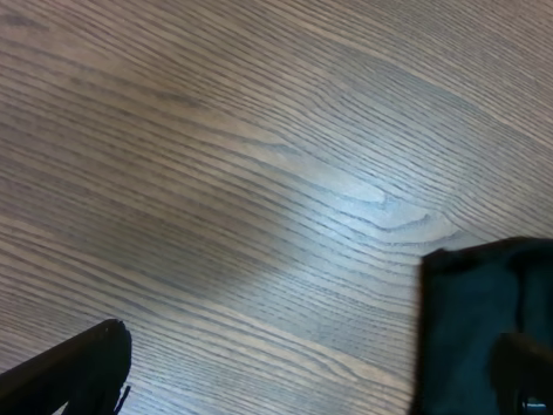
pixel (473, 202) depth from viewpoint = 28 centimeters
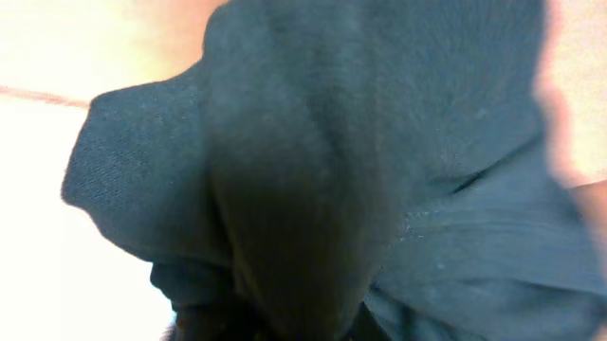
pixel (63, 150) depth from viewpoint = 27 centimeters
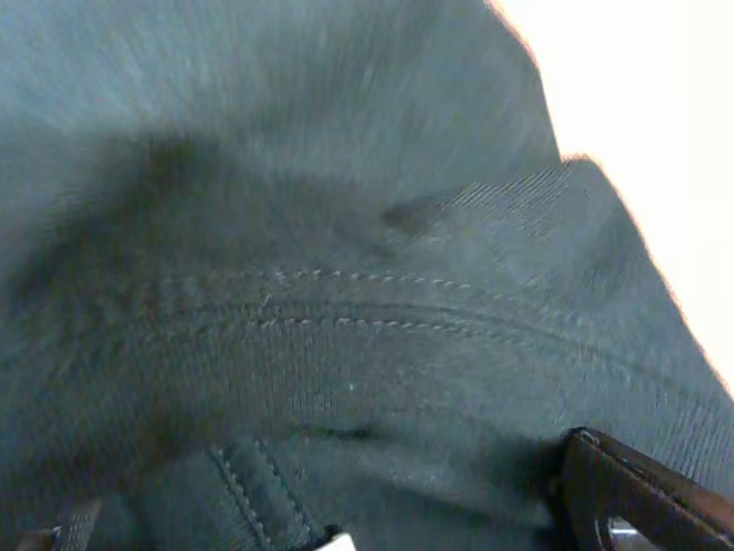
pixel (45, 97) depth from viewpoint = 13 centimeters
